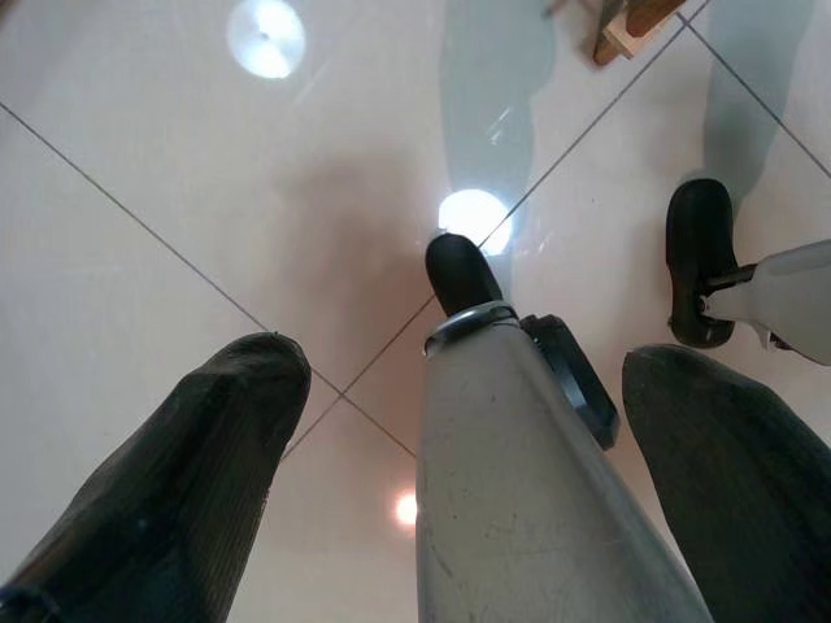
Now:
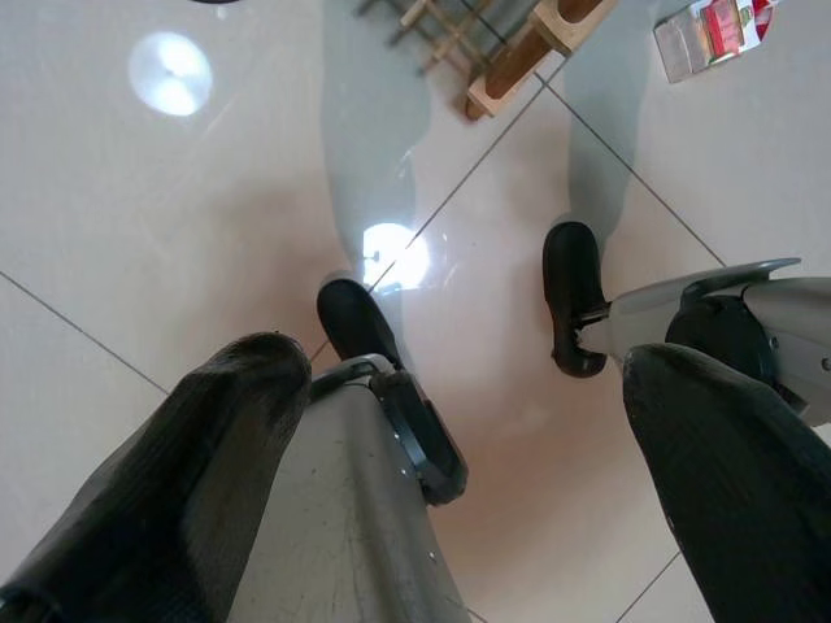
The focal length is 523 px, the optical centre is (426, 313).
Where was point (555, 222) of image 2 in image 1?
[683, 179]
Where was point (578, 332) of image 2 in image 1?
[704, 299]
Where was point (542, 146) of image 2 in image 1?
[676, 93]
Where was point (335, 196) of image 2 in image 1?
[450, 147]
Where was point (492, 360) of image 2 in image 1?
[604, 325]
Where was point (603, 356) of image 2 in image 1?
[731, 324]
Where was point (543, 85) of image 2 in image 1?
[684, 24]
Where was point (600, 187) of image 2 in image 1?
[740, 140]
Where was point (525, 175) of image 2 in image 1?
[654, 127]
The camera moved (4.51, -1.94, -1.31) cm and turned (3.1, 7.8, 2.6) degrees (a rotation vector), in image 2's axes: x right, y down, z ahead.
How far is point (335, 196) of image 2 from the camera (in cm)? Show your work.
Match in image 1: (450, 147)
Lens distortion: small
Without the rotation = (450, 147) rotated by (-3.1, -7.8, -2.6) degrees = (372, 178)
Disparity in x = 372 - 335 = 37 px
Pixels from centre = 372 - 426 = -54 px
Depth = (focal length * move right - pixels from centre * move ahead) / disparity = (523 * 4.51 - (-54) * (-1.31)) / 37 = (2358.73 - 70.74) / 37 = 2287.99 / 37 = 61.8 cm
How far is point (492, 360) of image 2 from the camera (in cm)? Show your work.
Match in image 1: (604, 325)
Lens distortion: small
Without the rotation = (604, 325) rotated by (-3.1, -7.8, -2.6) degrees = (529, 346)
Disparity in x = 529 - 492 = 37 px
Pixels from centre = 529 - 426 = 103 px
Depth = (focal length * move right - pixels from centre * move ahead) / disparity = (523 * 4.51 - 103 * (-1.31)) / 37 = (2358.73 - (-134.93)) / 37 = 2493.66 / 37 = 67.4 cm
